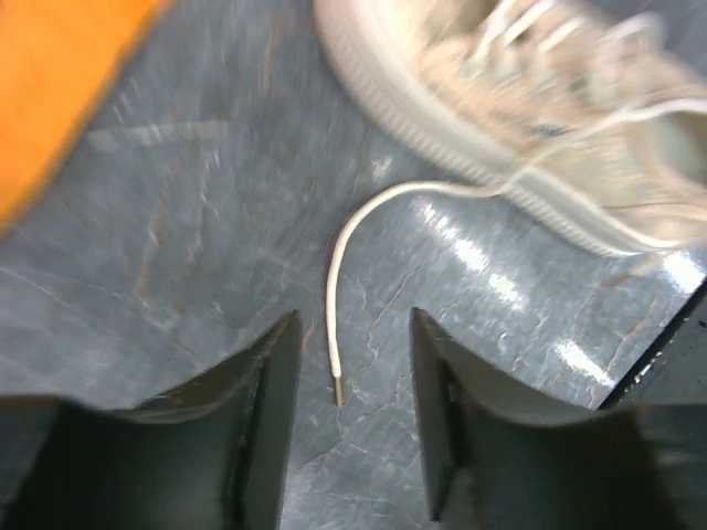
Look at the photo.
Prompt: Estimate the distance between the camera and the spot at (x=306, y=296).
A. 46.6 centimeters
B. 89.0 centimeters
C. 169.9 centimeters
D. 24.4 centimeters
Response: D. 24.4 centimeters

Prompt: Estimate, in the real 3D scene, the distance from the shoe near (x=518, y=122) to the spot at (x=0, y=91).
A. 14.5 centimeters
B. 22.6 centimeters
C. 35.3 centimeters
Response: B. 22.6 centimeters

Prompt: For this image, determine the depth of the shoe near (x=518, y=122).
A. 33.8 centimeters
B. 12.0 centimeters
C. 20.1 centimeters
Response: C. 20.1 centimeters

